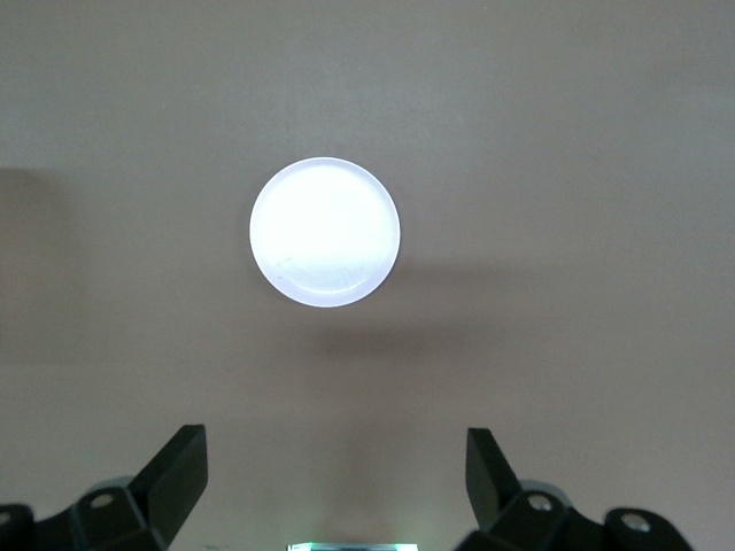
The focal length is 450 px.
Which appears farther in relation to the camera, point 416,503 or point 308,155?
point 416,503

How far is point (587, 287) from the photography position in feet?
1.896

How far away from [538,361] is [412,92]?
38.3 centimetres

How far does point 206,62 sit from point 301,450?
51.6 cm

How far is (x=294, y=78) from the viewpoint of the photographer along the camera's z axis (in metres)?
0.528

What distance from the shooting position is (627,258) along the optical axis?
57.1 cm

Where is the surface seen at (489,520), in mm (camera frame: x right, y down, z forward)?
(33, 67, 122)

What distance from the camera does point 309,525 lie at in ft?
2.106

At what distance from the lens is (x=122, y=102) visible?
0.532 m

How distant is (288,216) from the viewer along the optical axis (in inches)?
22.00

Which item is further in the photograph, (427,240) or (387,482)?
(387,482)

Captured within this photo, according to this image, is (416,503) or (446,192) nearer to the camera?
(446,192)

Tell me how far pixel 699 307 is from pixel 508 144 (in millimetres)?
338

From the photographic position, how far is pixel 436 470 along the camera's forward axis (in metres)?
0.625

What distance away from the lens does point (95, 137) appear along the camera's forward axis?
0.539 metres

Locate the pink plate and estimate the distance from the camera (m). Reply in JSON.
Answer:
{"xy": [325, 231], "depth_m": 0.562}

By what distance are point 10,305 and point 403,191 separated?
0.535 metres

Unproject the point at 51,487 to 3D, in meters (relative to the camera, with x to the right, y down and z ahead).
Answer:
(-0.456, 0.300, 0.629)
